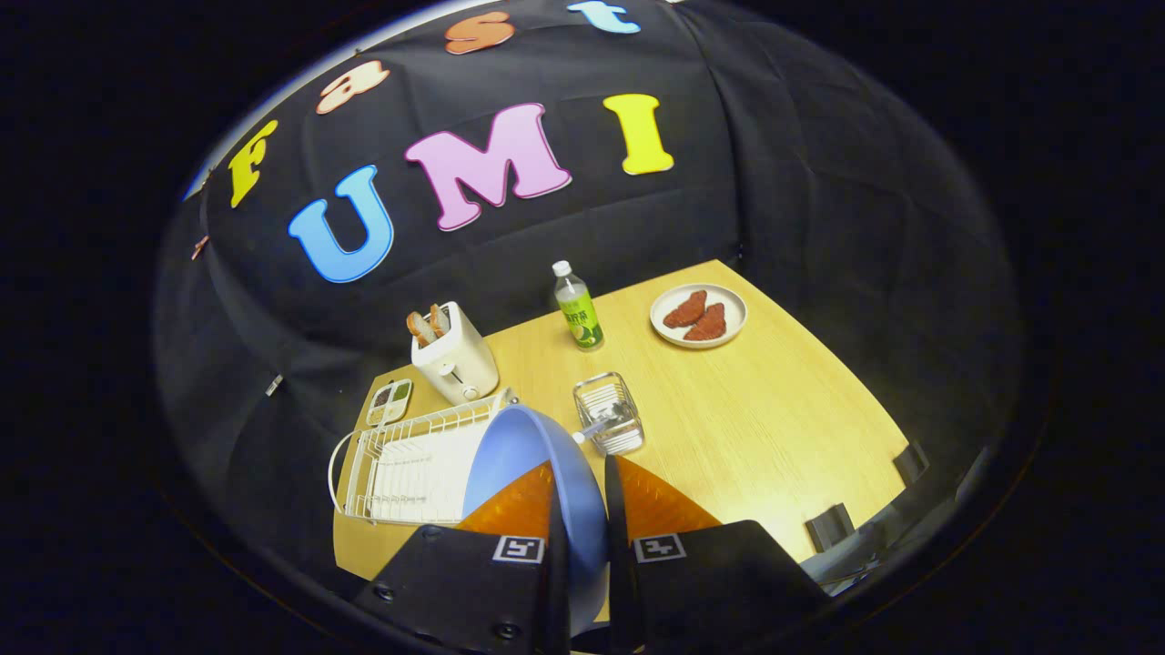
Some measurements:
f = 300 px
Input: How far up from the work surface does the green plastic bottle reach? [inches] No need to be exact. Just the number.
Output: 8
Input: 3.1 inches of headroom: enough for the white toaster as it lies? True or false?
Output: False.
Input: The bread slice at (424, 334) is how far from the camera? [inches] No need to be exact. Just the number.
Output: 21
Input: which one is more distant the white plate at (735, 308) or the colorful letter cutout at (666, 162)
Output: colorful letter cutout
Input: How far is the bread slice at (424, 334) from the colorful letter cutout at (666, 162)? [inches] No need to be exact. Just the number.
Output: 31
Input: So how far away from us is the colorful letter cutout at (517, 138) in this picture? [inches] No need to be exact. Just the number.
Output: 21
